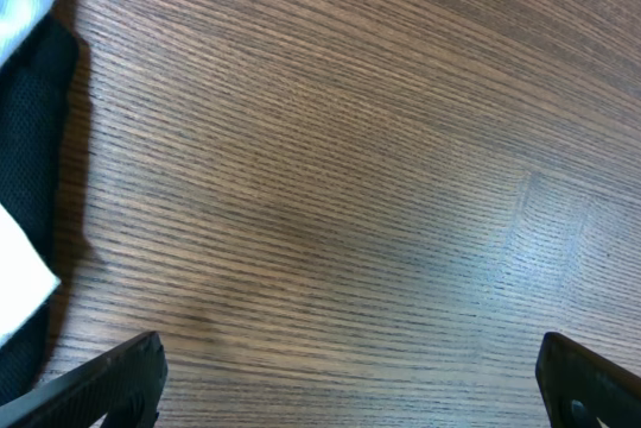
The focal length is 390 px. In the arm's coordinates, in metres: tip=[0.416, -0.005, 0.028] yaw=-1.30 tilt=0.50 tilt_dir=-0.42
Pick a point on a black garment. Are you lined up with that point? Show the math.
Black garment: at (19, 108)
Spot straight below the gripper: (313, 302)
Gap right in the picture ≈ -0.074 m
Gap up in the picture ≈ 0.058 m
Picture right, in the arm's axes = (cos(yaw), sin(yaw)) = (cos(-1.30), sin(-1.30)) = (0.267, -0.964)
Picture up, in the arm's axes = (-sin(yaw), cos(yaw)) = (0.964, 0.267)
Move = gap right × picture right + gap up × picture up = -0.074 × (0.267, -0.964) + 0.058 × (0.964, 0.267) = (0.036, 0.087) m
Goal = tip + move = (0.416, -0.005) + (0.036, 0.087) = (0.452, 0.082) m
Length of the move = √(0.036² + 0.087²) = 0.094 m
Lined up (within 0.02 m)? 0.094 ≥ 0.02, so no
